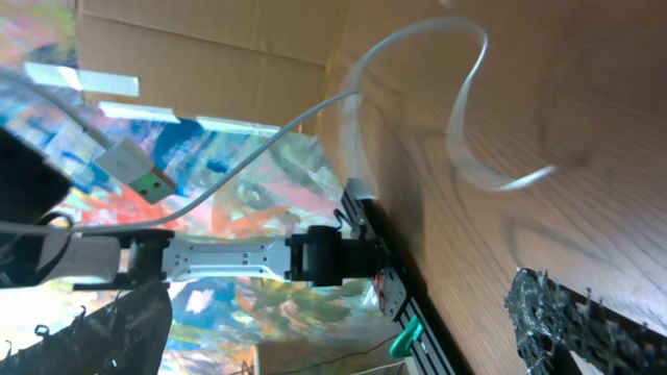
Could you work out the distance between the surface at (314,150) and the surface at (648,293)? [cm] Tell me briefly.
Around 90.7 centimeters, point to point.
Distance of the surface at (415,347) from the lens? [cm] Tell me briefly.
Roughly 45.1 centimeters.
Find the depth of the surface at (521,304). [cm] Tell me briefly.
The camera is 9.0 centimeters from the surface at (521,304).
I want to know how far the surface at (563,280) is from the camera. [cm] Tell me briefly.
It's 29.4 centimeters away.
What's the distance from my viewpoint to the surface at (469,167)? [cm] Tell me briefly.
41.1 centimeters.
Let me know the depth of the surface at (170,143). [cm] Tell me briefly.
Somewhere near 94.6 centimeters.
